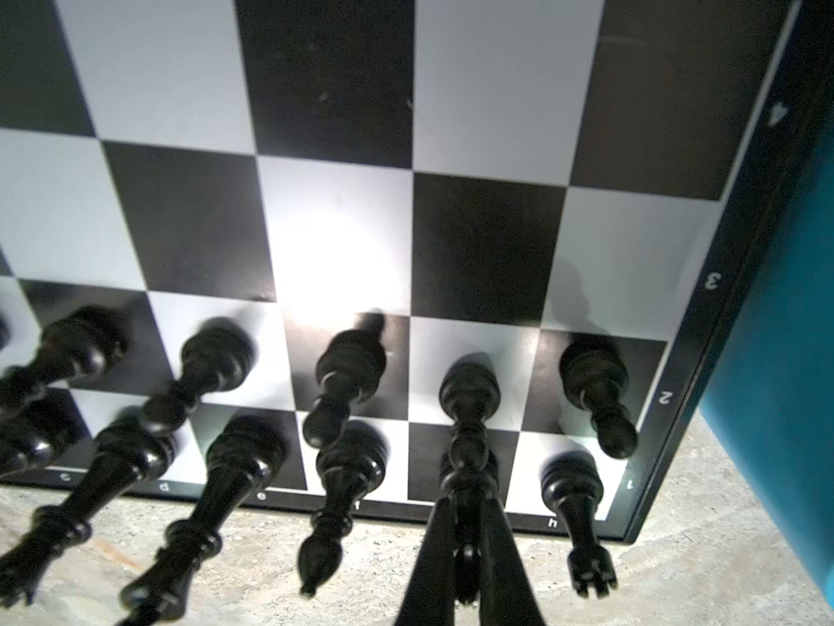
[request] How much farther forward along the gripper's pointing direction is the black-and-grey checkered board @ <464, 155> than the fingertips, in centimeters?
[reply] Roughly 1.7 centimeters.
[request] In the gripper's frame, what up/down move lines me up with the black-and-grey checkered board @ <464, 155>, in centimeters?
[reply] Go 7.9 centimeters up.
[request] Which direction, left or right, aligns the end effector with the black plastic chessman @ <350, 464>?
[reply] Left, judging by the image.
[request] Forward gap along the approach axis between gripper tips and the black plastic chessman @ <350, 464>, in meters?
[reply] Something like 0.010 meters.
